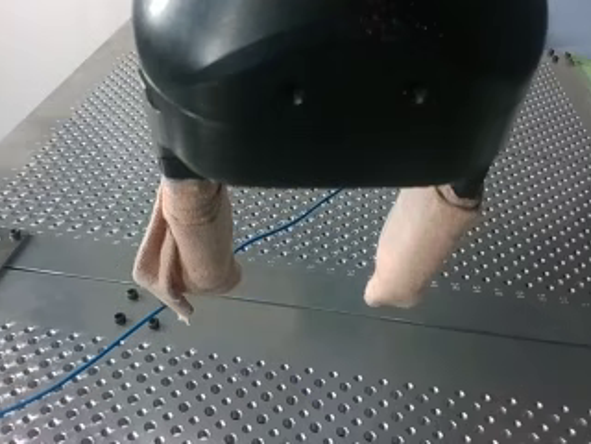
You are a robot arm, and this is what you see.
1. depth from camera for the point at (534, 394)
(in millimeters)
approx. 457 millimeters
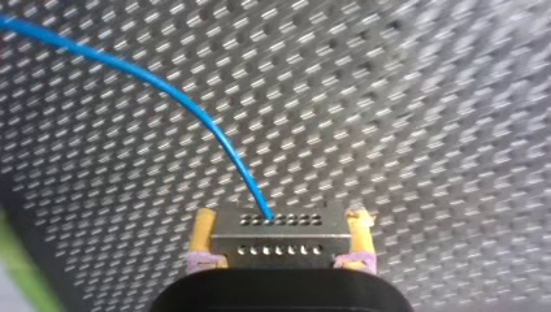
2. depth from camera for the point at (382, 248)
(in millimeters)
approx. 324 millimeters
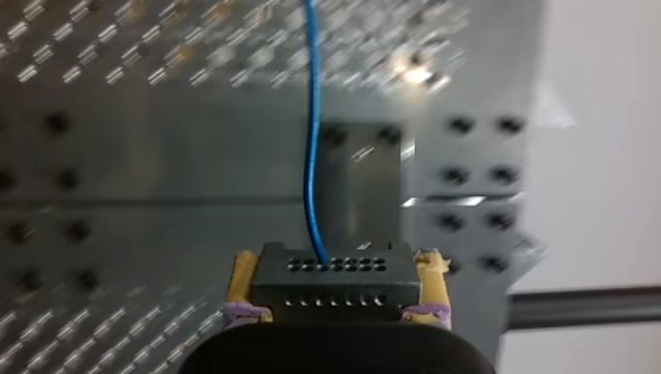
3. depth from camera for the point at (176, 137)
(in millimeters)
approx. 249 millimeters
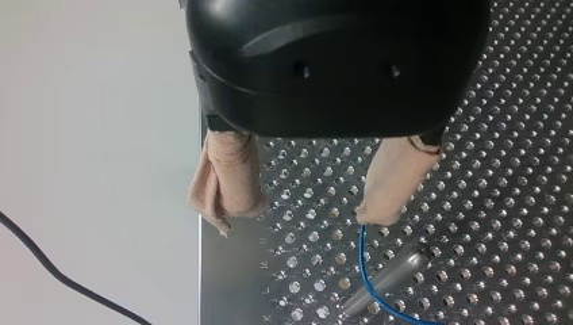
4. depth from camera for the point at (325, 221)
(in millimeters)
approx. 351 millimeters
